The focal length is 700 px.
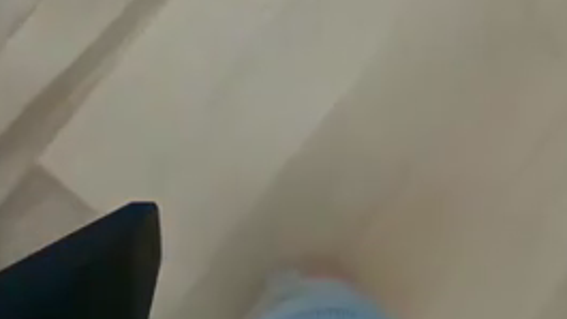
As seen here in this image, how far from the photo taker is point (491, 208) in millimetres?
339

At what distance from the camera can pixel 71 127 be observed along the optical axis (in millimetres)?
335

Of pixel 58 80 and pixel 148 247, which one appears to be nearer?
pixel 148 247

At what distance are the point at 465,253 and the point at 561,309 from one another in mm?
56

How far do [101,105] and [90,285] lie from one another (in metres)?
0.261

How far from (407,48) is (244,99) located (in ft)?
0.276

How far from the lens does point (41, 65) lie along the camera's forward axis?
0.335 m

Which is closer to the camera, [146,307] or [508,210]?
[146,307]

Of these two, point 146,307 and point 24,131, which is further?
point 24,131

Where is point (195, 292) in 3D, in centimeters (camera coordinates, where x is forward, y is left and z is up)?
(33.6, 4.1, -6.2)

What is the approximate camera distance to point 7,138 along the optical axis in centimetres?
33.4

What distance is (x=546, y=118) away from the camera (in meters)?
0.340

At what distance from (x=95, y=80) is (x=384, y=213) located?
0.153m

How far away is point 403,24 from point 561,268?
0.144 meters

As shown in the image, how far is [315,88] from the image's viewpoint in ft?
1.107

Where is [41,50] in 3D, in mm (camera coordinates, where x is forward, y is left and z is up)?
(335, 115, 53)

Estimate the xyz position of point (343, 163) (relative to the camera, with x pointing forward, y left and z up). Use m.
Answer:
(0.338, -0.030, -0.002)

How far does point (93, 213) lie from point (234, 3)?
0.121m

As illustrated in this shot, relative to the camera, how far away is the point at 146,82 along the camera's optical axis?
33.6cm

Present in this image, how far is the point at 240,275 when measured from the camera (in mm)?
336

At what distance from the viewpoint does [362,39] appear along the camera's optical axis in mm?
338
